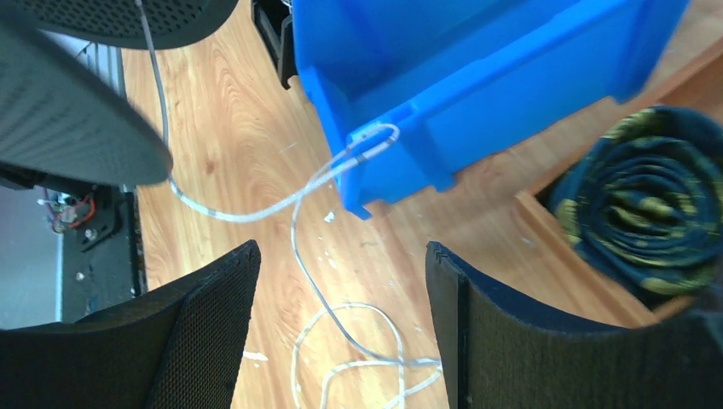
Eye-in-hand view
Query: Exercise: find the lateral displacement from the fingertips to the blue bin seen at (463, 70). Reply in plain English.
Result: Approximately 5.8 cm to the right.
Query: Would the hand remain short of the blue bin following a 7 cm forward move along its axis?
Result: Yes.
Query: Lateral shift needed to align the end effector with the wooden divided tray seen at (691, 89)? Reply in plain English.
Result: Roughly 20.1 cm to the right.
